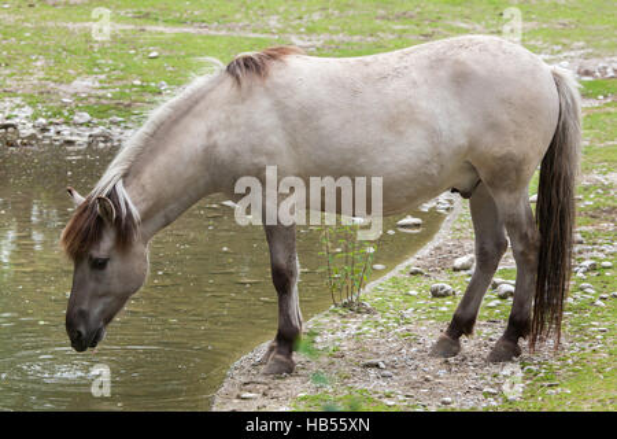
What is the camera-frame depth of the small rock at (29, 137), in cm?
1607.8
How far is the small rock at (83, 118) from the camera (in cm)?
1706.2
